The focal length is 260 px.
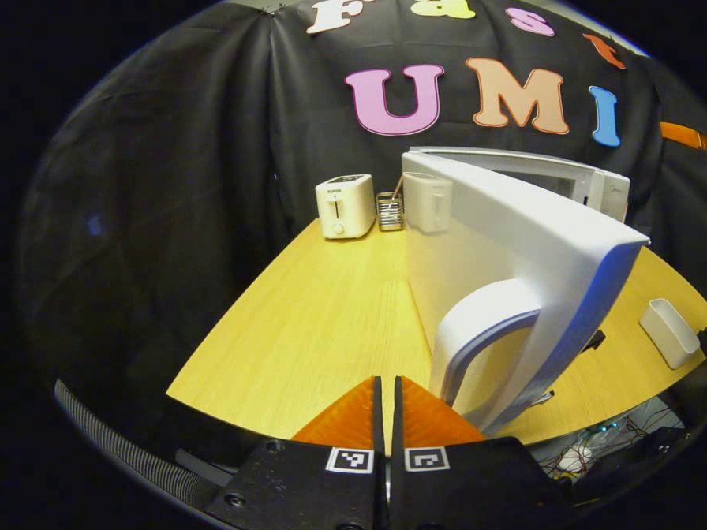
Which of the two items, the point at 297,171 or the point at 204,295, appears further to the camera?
the point at 297,171

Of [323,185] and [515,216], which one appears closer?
[515,216]

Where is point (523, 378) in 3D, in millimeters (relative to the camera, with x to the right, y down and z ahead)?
(74, 58, 82)

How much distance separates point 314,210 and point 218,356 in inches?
25.07

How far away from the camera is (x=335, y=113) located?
0.662 m

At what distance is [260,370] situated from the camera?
29.0cm

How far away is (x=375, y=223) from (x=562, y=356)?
0.659 metres

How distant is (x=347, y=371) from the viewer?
0.277 metres

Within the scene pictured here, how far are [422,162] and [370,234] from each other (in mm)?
418

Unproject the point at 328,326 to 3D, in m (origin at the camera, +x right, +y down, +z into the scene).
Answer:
(-0.038, 0.101, 0.358)

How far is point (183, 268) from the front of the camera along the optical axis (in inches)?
19.44

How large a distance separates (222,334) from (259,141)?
2.146 feet

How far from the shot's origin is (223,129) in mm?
541

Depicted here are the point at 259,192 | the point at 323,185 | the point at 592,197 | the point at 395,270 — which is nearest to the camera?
the point at 592,197

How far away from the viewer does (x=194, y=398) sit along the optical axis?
0.793ft

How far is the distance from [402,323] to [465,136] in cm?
64.0

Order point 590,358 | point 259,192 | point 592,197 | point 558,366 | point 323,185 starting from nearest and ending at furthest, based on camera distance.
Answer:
point 558,366, point 590,358, point 592,197, point 323,185, point 259,192

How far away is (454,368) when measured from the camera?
0.311 ft

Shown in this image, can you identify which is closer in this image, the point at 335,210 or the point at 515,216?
the point at 515,216

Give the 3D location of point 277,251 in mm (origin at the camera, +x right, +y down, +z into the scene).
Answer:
(-265, -55, 846)

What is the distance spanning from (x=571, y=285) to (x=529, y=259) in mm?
26

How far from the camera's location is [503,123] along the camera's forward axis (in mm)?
532

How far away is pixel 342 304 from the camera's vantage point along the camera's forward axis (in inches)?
15.76
